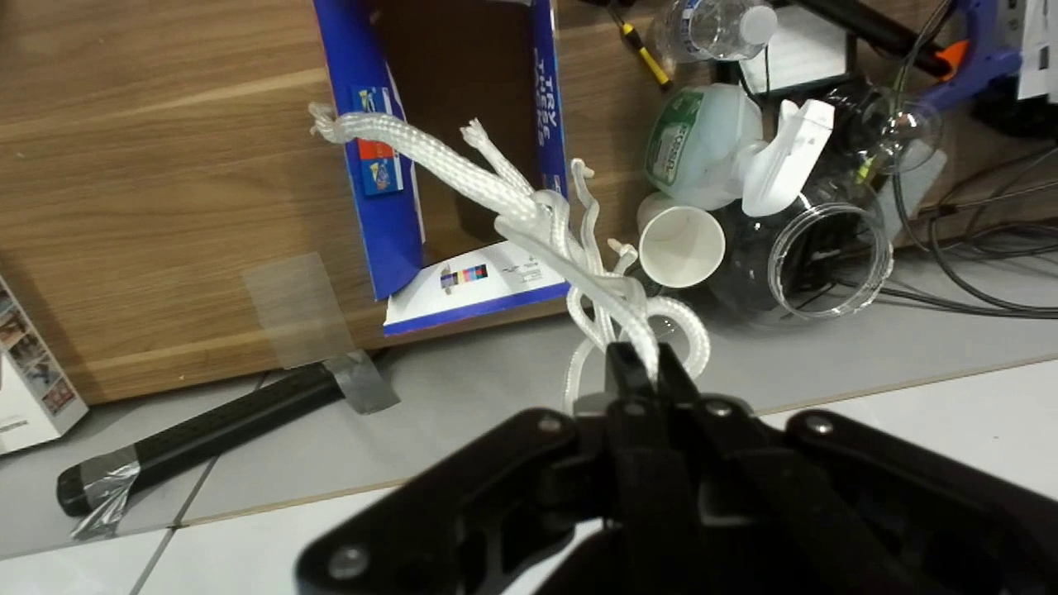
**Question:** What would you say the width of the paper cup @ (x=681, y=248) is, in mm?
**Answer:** Probably around 97 millimeters.

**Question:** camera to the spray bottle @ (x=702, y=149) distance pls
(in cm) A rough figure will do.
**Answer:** The spray bottle @ (x=702, y=149) sits about 56 centimeters away.

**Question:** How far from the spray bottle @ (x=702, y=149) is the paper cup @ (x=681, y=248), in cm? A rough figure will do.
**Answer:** Roughly 12 centimeters.

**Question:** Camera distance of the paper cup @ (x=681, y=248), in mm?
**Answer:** I'd estimate 648 millimeters.

